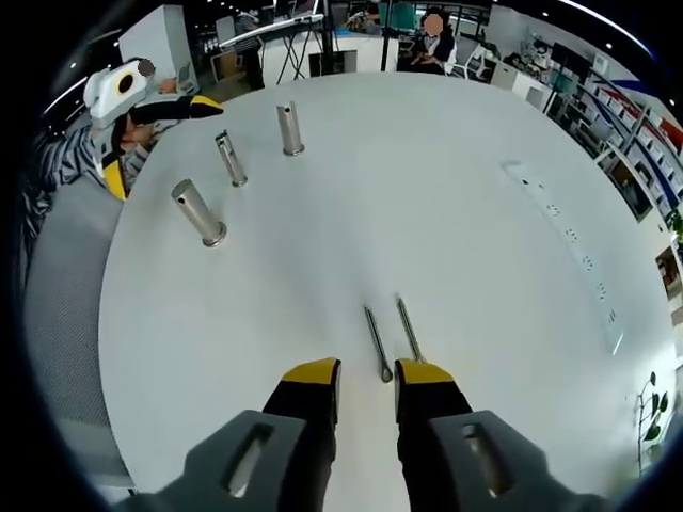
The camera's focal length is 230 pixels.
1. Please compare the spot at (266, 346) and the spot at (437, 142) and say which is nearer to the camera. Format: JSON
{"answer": "spot at (266, 346)"}
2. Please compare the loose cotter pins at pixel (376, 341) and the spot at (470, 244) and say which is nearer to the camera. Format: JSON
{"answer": "loose cotter pins at pixel (376, 341)"}
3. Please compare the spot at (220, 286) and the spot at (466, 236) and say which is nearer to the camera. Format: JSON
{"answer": "spot at (220, 286)"}
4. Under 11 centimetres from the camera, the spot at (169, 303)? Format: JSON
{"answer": false}
